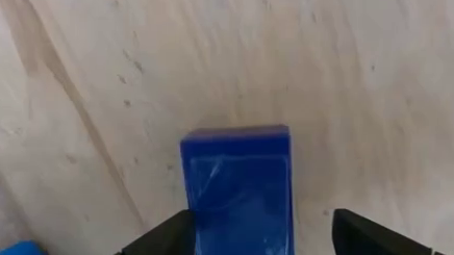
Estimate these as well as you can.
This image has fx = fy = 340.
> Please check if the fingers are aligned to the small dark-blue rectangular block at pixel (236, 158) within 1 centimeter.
No.
